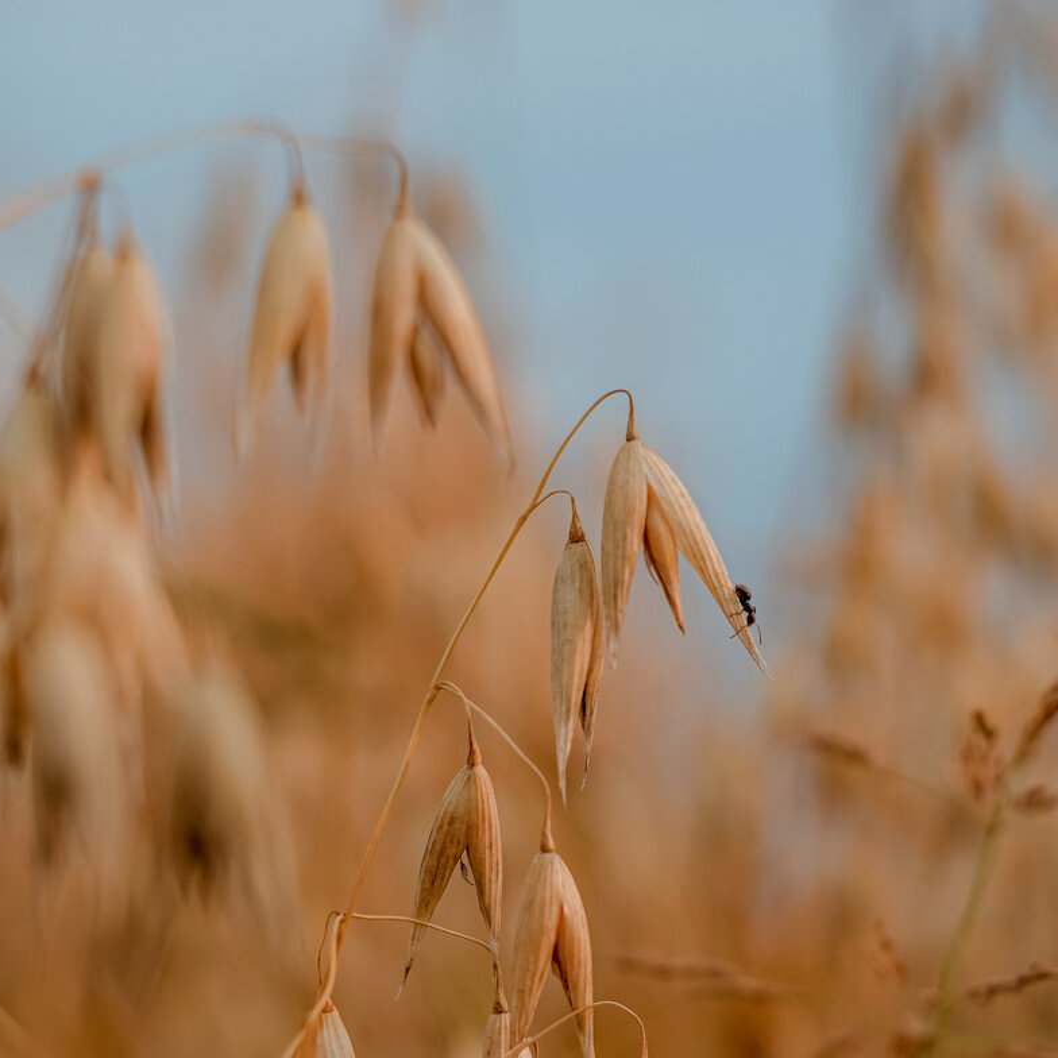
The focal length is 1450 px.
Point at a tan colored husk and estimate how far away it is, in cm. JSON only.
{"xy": [572, 640], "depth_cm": 12.5}
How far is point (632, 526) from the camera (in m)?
0.124
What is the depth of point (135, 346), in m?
0.162
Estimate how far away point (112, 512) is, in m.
0.162
